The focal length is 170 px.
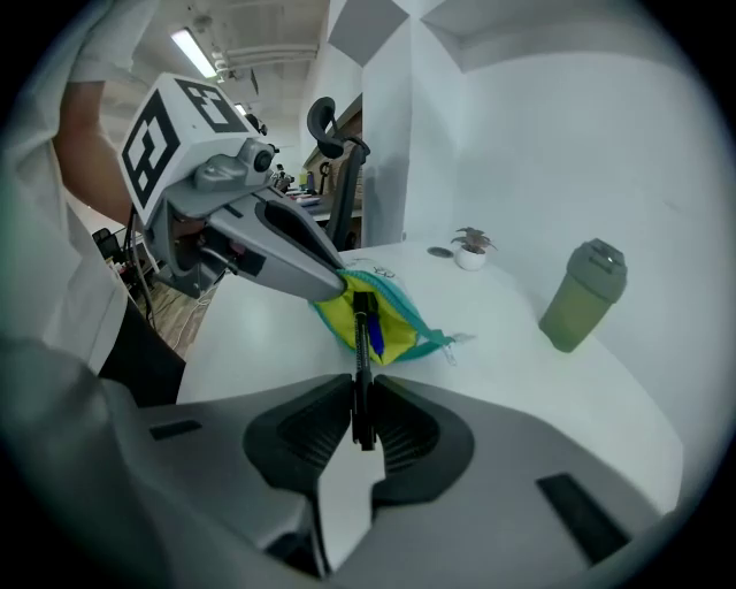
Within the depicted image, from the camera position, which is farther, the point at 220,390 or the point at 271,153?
the point at 220,390

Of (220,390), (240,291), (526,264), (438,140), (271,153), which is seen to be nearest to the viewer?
(271,153)

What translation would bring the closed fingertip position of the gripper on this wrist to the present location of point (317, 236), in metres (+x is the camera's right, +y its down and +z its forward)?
(-0.036, -0.098, 0.034)

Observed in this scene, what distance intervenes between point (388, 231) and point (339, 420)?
645 millimetres

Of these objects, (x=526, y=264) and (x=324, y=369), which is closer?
(x=324, y=369)

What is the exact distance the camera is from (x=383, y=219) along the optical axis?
0.666 meters

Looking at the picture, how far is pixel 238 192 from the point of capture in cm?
9.4

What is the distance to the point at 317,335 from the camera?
0.206 metres

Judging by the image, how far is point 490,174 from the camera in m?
0.382

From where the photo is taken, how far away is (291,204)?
139 millimetres

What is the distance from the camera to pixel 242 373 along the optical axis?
0.507 ft

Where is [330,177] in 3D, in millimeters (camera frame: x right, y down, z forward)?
(-514, -1527, 2118)

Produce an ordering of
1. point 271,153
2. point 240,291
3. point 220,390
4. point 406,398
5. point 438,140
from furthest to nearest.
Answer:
point 438,140 → point 240,291 → point 220,390 → point 271,153 → point 406,398

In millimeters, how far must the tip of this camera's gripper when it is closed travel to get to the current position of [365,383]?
14

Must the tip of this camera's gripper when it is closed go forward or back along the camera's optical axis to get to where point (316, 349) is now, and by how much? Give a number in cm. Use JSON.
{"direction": "forward", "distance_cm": 8.3}

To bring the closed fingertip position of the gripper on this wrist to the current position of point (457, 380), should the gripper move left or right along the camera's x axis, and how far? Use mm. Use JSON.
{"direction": "right", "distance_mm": 100}

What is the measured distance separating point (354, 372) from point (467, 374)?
0.121 metres

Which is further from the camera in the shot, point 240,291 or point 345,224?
point 345,224

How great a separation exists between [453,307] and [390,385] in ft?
0.668

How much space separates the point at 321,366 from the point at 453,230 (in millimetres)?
616

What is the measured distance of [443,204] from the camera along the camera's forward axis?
21.29 inches

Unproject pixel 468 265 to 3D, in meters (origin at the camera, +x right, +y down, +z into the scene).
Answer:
(0.214, -0.051, 0.338)

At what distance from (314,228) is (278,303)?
162mm

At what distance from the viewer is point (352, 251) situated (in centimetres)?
41.7

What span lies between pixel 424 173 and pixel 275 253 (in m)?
0.548

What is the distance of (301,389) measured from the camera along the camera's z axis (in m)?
0.081

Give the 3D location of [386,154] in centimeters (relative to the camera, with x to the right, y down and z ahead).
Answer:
(6.7, -48.1, 52.9)
